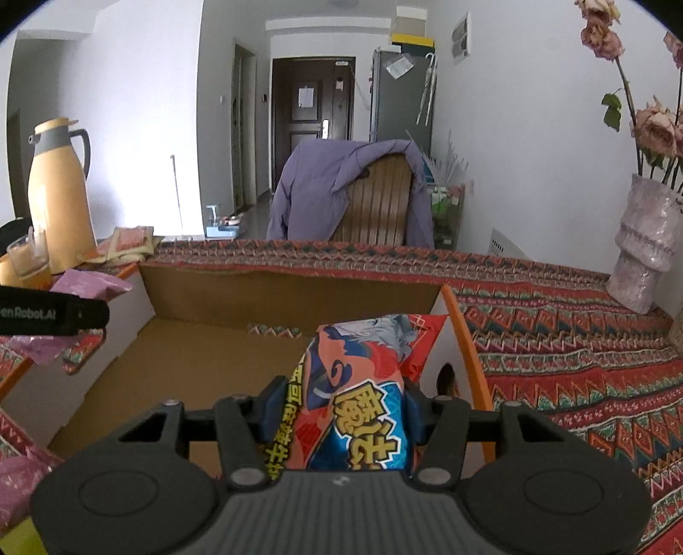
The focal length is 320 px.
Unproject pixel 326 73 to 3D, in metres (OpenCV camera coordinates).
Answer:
(-0.220, -3.249, 3.517)

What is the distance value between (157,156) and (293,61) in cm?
264.2

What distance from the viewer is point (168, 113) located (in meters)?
1.989

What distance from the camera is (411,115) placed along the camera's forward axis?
2409mm

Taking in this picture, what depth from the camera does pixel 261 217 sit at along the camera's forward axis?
3.282 m

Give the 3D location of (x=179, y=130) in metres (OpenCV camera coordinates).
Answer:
(-1.349, -1.472, 2.080)

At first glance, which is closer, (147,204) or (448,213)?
(448,213)

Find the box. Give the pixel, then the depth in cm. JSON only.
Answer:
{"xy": [290, 295], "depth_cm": 30.4}

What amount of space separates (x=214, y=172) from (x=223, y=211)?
452 millimetres

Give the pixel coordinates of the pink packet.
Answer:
(92,286)

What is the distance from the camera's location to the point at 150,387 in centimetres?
24.1

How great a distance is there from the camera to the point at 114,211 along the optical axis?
7.904ft

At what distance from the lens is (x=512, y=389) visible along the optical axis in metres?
0.256

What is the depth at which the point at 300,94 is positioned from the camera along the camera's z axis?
3697 mm

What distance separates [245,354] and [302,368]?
162mm

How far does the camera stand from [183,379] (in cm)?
25.5

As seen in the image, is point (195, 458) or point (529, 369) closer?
point (195, 458)

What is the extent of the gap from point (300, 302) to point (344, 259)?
0.204 meters

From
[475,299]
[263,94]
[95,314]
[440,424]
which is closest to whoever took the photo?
[440,424]
